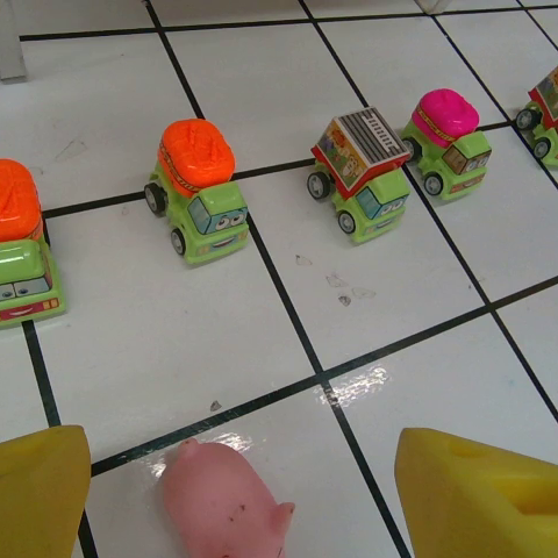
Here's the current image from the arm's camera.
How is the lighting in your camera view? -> The scene is evenly lit, with a few bright reflections on the glossy tiles.
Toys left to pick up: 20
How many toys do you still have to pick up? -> 20 toys
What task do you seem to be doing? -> I seem to be about to pick up a toy from the floor, though the exact task isn't clear.
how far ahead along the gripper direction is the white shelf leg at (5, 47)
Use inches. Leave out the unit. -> 5.8
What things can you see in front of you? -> Toy trucks, a pink pig-like toy, a tiled floor
